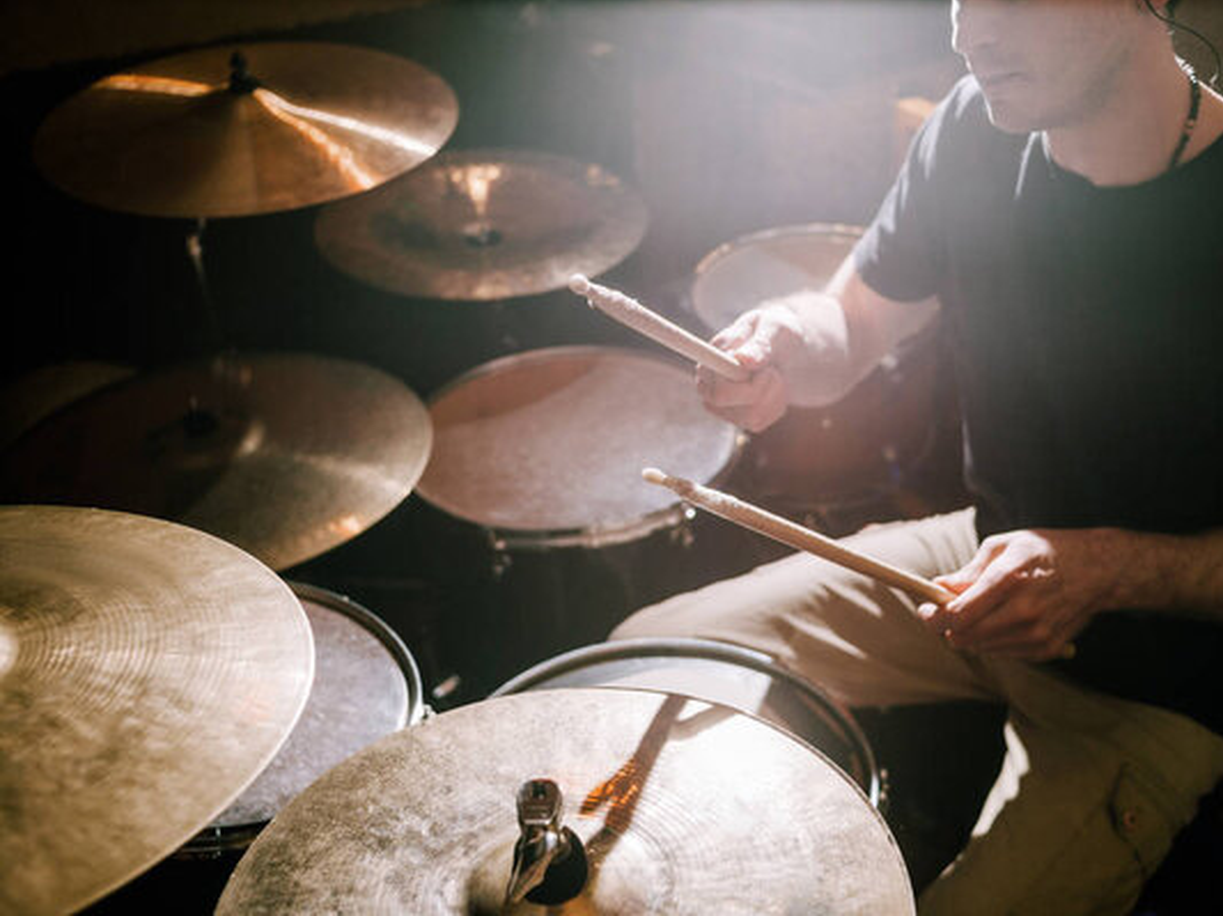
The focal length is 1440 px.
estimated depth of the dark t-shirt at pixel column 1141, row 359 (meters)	1.33
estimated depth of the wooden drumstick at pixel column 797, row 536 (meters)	1.15
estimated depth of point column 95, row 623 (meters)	1.09
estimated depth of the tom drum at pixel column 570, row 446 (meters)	1.78
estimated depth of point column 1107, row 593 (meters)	1.26
